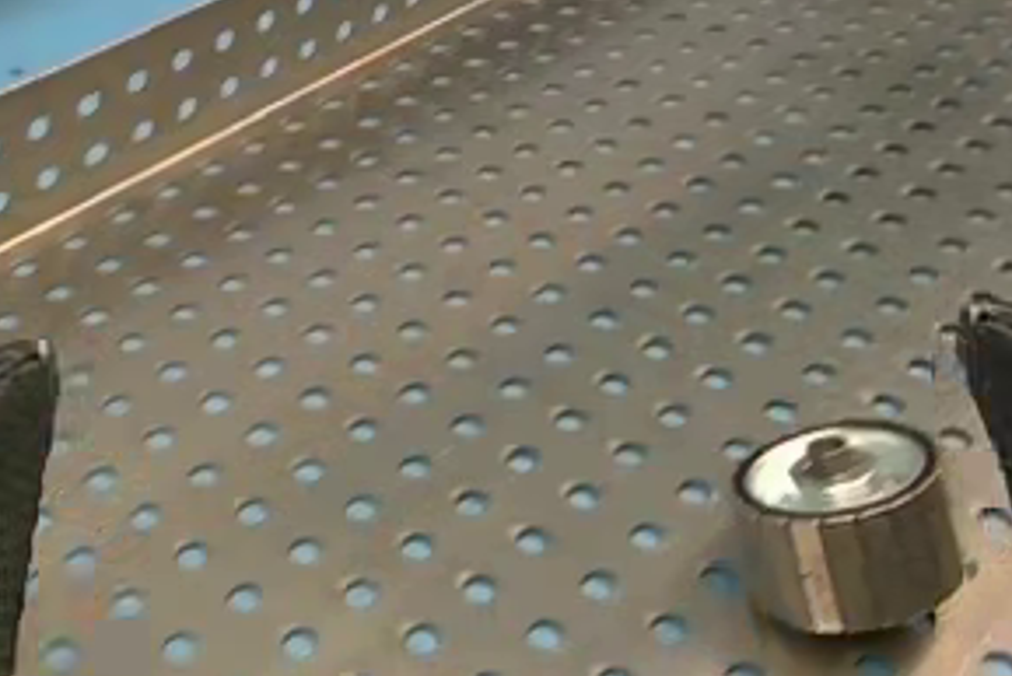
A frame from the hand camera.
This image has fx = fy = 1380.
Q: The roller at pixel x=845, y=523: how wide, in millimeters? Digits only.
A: 35
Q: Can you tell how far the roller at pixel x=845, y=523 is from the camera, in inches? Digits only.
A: 8.8
